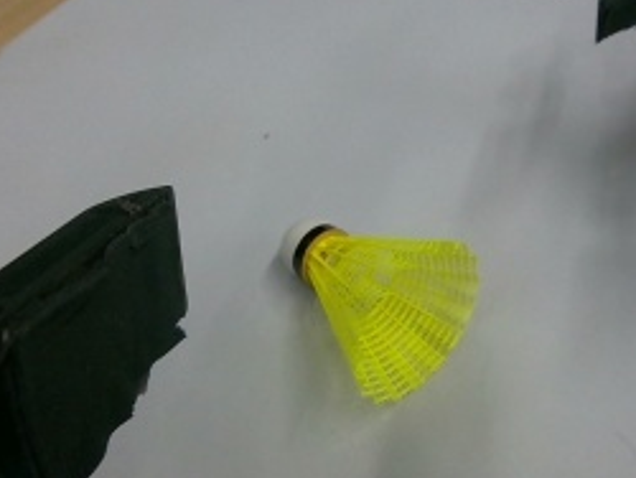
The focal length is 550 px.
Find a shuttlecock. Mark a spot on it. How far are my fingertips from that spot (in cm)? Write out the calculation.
Where the fingertips would meet: at (449, 225), depth ~ 11.4 cm
Shuttlecock: at (390, 306), depth ~ 22.7 cm
Ahead = object depth - fingertip depth = 22.7 - 11.4 = 11.3 cm
Right of the fingertips ~ -1.4 cm
Down from the fingertips ~ 4.1 cm
Straight-line distance = sqrt(ahead**2 + right**2 + down**2) = sqrt(11.3**2 + (-1.4)**2 + 4.1**2) = 12.1 cm
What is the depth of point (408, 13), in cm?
38.5
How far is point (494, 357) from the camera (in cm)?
22.4
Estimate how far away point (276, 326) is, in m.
0.229
